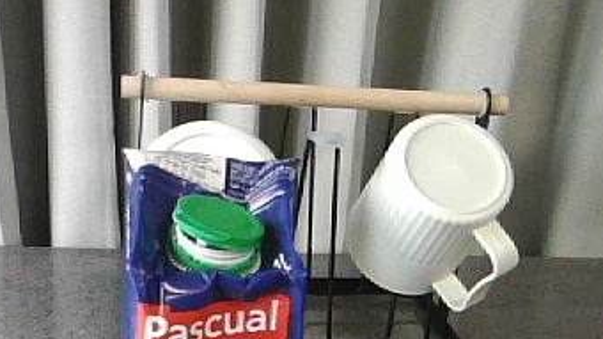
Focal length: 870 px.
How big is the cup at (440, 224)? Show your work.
Actual span ≈ 11.6 cm
Edges: (399, 293), (493, 139)
Apparent span = √((493 - 399)² + (293 - 139)²) = 180 px
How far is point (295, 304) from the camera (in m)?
0.286
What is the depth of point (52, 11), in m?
0.642
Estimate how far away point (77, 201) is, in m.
0.707
